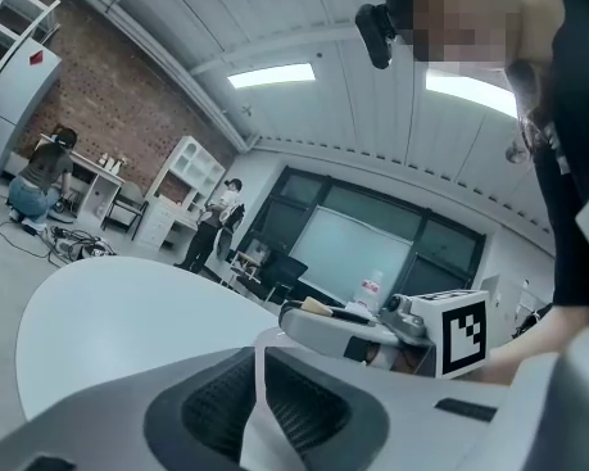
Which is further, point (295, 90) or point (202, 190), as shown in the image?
point (202, 190)

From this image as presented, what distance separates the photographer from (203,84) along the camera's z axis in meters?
2.74

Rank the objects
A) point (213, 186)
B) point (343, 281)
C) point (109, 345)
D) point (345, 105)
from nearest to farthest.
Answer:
1. point (109, 345)
2. point (345, 105)
3. point (343, 281)
4. point (213, 186)

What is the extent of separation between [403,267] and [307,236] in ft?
5.02

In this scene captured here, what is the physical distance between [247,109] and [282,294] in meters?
2.67

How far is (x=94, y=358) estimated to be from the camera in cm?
8.5

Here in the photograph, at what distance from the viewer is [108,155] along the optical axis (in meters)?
1.94

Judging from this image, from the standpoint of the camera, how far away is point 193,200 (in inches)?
131.94

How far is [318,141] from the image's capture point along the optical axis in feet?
10.45

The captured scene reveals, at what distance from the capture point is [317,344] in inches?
5.86

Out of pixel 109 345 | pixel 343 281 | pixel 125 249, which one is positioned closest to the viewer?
pixel 109 345

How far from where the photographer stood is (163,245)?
307.4 cm

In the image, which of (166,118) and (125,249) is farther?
(166,118)

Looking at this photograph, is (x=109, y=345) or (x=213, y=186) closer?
(x=109, y=345)

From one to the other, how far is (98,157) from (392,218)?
14.603 feet

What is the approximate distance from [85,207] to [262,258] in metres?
2.89

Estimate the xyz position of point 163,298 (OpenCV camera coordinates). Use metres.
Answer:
(-0.202, 0.097, 0.248)

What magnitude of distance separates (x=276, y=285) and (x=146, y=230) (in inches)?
81.16

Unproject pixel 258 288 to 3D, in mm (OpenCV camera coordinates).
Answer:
(-401, 601, 2121)

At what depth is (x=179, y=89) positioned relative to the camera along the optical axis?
2.46 m

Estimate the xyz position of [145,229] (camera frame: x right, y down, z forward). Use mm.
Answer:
(-2120, -138, 2294)

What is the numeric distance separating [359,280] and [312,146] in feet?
7.67

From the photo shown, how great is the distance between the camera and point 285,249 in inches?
128.35
